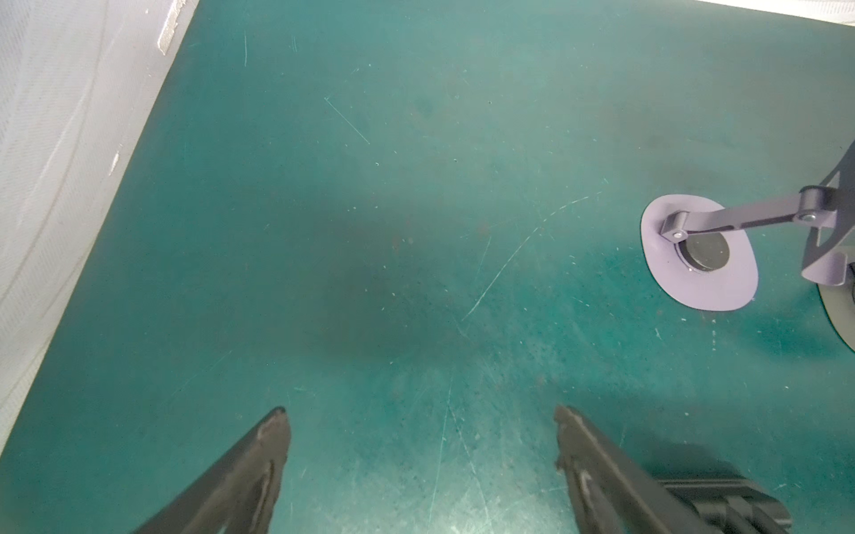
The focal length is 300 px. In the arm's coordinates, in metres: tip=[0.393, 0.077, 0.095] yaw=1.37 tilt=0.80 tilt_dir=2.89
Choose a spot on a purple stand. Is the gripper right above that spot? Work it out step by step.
Purple stand: at (722, 290)
Spot straight below the gripper: (410, 403)
Offset right in the picture ≈ 0.216 m
Offset up in the picture ≈ 0.065 m
Picture right, in the arm's axes = (cos(yaw), sin(yaw)) = (cos(1.37), sin(1.37)) = (0.199, 0.980)
Picture up, in the arm's axes = (-sin(yaw), cos(yaw)) = (-0.980, 0.199)
Move = offset right × picture right + offset up × picture up = 0.216 × (0.199, 0.980) + 0.065 × (-0.980, 0.199) = (-0.021, 0.225) m
Goal = tip + move = (0.393, 0.077) + (-0.021, 0.225) = (0.372, 0.302) m
Distance to move = √((-0.021)² + 0.225²) = 0.226 m
Lined up (within 0.02 m)? 0.226 ≥ 0.02, so no
